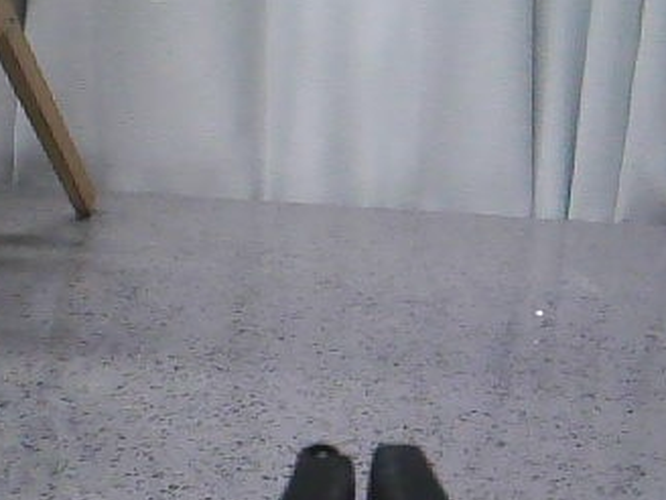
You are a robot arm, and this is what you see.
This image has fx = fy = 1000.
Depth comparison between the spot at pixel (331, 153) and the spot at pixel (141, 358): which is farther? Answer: The spot at pixel (331, 153)
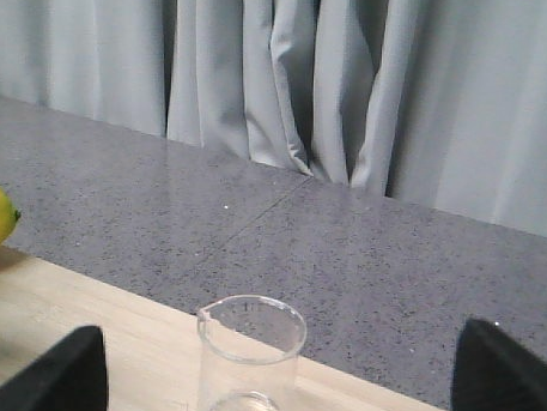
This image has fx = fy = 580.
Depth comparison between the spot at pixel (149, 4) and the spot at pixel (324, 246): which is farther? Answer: The spot at pixel (149, 4)
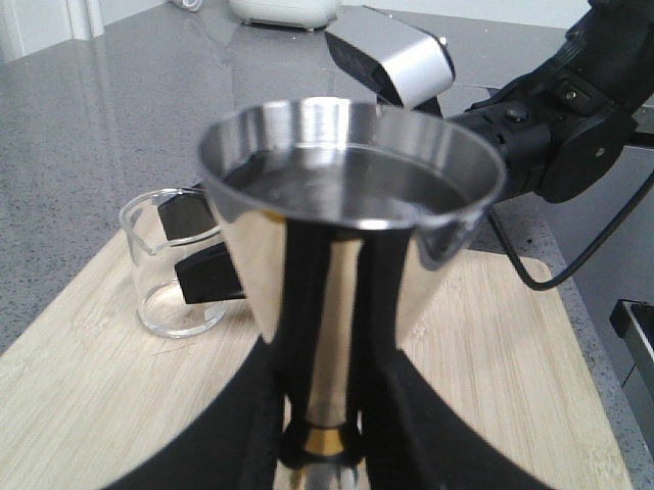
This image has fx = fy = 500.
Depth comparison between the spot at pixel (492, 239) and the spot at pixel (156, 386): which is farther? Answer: The spot at pixel (492, 239)
